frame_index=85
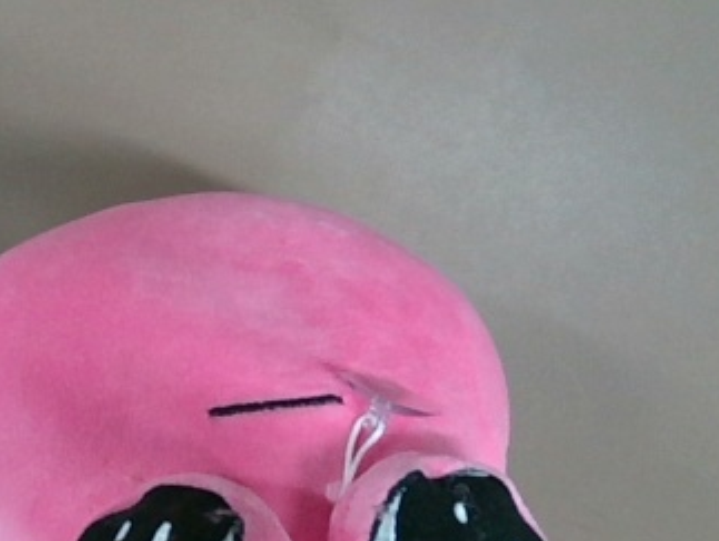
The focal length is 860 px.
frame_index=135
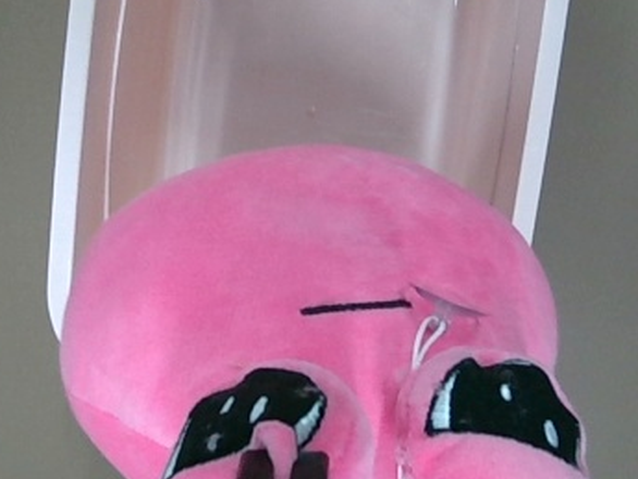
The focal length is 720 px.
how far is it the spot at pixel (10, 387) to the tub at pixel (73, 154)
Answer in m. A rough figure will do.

0.24 m

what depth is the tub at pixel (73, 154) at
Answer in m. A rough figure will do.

0.35 m

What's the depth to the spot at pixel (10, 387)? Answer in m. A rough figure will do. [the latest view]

0.51 m

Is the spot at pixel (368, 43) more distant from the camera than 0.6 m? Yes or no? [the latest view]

no

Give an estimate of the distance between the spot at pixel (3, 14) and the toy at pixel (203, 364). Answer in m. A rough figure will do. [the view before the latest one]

0.30 m

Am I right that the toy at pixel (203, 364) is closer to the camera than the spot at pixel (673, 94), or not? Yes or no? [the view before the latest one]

yes

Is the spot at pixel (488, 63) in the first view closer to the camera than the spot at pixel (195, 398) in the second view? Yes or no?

no

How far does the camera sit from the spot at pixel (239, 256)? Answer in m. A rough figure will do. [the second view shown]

0.22 m

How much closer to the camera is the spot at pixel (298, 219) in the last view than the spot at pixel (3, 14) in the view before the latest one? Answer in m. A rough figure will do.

0.21 m

